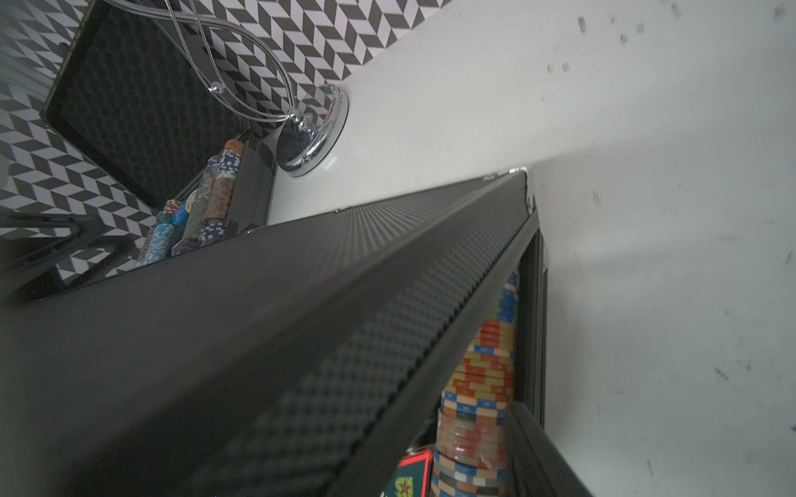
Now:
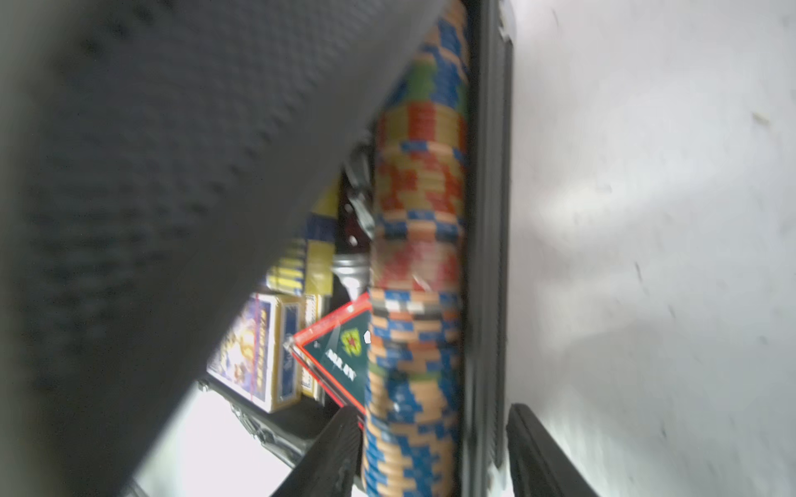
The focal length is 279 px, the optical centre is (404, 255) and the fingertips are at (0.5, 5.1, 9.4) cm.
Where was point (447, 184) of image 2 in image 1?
[505, 380]
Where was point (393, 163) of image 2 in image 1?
[468, 359]
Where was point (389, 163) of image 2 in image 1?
[465, 358]
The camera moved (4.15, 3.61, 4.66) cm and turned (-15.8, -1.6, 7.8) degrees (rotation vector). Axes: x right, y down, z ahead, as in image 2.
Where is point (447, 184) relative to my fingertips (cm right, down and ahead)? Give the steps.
Match in image 1: (505, 380)
Lens distortion: small, but non-square pixels can throw off triangulation
Depth by eye: about 9.8 cm
Right of the camera: about 1.5 cm
Down from the camera: about -2.3 cm
Offset = (right, down, depth) - fingertips = (1.5, -2.3, 9.8) - (0.5, 5.1, 9.4) = (1.0, -7.4, 0.4) cm
Would the fingertips close on that exact spot? no
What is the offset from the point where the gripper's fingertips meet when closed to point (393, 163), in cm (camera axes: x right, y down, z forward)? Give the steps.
Match in image 1: (468, 359)
Lens distortion: small, but non-square pixels can throw off triangulation
Depth by eye: about 9.7 cm
Right of the camera: about -0.4 cm
Down from the camera: about -3.0 cm
Offset = (right, down, depth) - fingertips = (-0.4, -3.0, 9.7) - (0.5, 5.1, 9.4) = (-0.9, -8.1, 0.3) cm
Would the fingertips close on that exact spot? no
